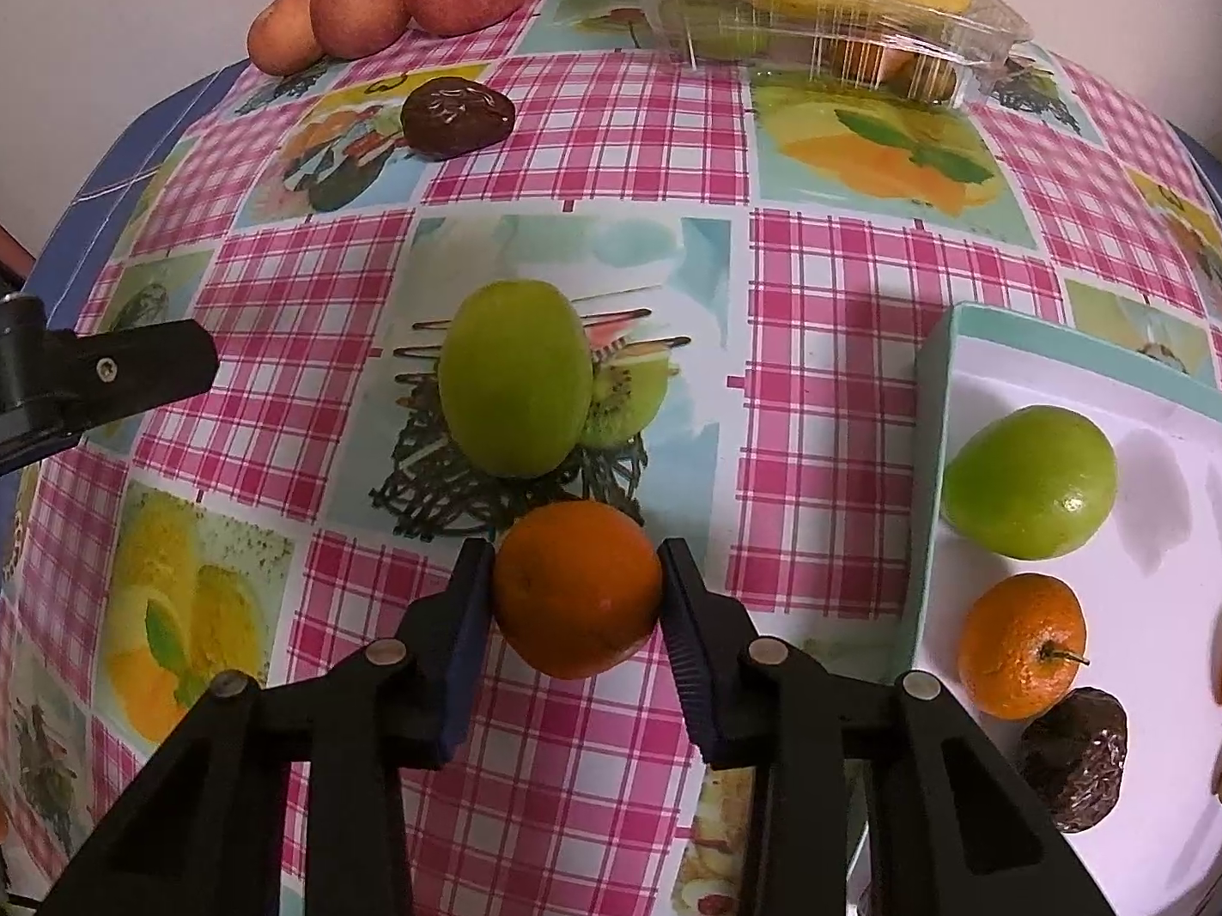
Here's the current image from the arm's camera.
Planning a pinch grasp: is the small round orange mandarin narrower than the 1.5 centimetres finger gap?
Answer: Nope
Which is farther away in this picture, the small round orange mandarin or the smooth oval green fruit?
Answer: The smooth oval green fruit
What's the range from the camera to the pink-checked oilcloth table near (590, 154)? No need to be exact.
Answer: 18 centimetres
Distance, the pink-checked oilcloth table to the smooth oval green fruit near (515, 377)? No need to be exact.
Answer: 11 centimetres
